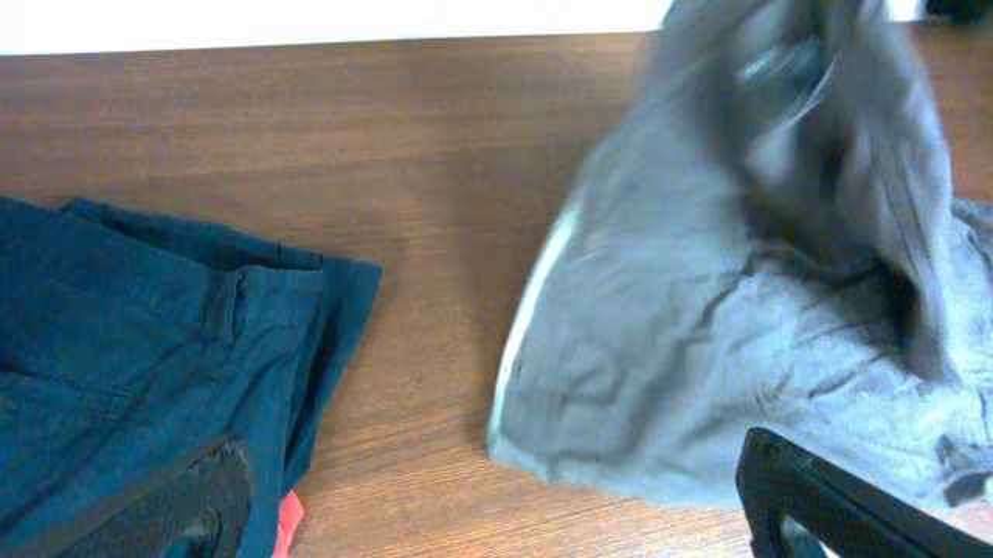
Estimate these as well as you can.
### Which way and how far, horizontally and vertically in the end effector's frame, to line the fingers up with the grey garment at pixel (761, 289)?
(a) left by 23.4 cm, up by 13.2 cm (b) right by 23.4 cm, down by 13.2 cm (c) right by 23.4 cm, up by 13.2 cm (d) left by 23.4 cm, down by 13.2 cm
(b)

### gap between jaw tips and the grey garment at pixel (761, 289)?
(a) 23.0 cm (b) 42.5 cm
(b)

